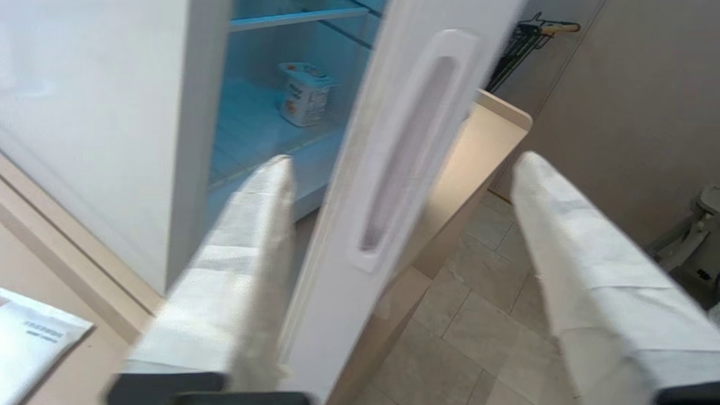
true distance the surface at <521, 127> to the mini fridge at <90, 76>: 2.8 ft
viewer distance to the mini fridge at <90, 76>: 1.0 ft
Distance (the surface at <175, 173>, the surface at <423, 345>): 4.6 ft
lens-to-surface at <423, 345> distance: 5.2 ft
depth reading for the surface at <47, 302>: 1.2 ft
